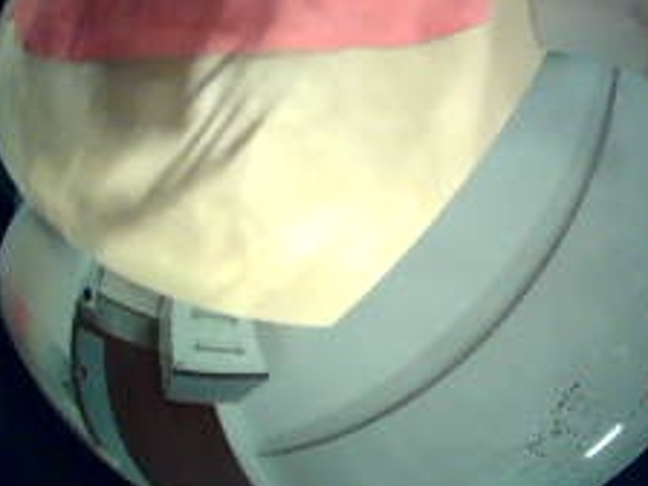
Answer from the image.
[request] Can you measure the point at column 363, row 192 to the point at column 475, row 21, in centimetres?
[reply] 18.1
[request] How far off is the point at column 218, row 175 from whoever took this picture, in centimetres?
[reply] 12.7
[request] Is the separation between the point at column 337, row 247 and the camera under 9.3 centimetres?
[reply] no
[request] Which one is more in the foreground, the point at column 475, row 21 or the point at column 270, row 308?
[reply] point at column 475, row 21
